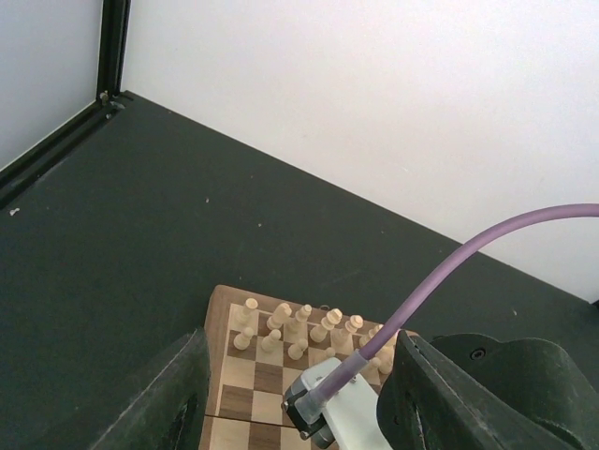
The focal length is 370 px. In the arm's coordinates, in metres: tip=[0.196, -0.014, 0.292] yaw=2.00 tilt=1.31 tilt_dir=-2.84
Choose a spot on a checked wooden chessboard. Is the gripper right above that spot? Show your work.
Checked wooden chessboard: at (246, 419)
Spot straight below the gripper: below the picture
Gap right in the picture ~ 0.070 m
Gap up in the picture ~ 0.082 m
Picture right, in the arm's axes = (cos(yaw), sin(yaw)) = (cos(2.00), sin(2.00)) = (-0.416, 0.909)
Picture up, in the arm's axes = (-sin(yaw), cos(yaw)) = (-0.909, -0.416)
Move = gap right * picture right + gap up * picture up = 0.070 * (-0.416, 0.909) + 0.082 * (-0.909, -0.416) = (-0.104, 0.030) m
New position = tip + move = (0.196, -0.014) + (-0.104, 0.030) = (0.092, 0.016) m
Length of the move = sqrt((-0.104)**2 + 0.030**2) = 0.108 m
Lined up (within 0.02 m)? 0.108 >= 0.02, so no
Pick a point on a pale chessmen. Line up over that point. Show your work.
Pale chessmen: at (282, 314)
Spot straight below the gripper: below the picture
Gap right in the picture ~ 0.086 m
Gap up in the picture ~ 0.183 m
Picture right, in the arm's axes = (cos(yaw), sin(yaw)) = (cos(2.00), sin(2.00)) = (-0.416, 0.909)
Picture up, in the arm's axes = (-sin(yaw), cos(yaw)) = (-0.909, -0.416)
Move = gap right * picture right + gap up * picture up = 0.086 * (-0.416, 0.909) + 0.183 * (-0.909, -0.416) = (-0.202, 0.002) m
New position = tip + move = (0.196, -0.014) + (-0.202, 0.002) = (-0.006, -0.012) m
Length of the move = sqrt((-0.202)**2 + 0.002**2) = 0.202 m
Lined up already (within 0.02 m)? 0.202 >= 0.02, so no
